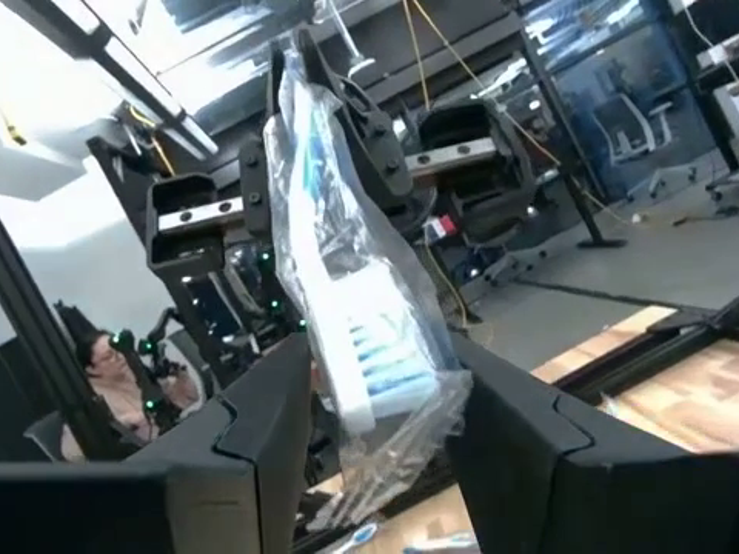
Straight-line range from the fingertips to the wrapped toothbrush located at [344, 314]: 2 cm.
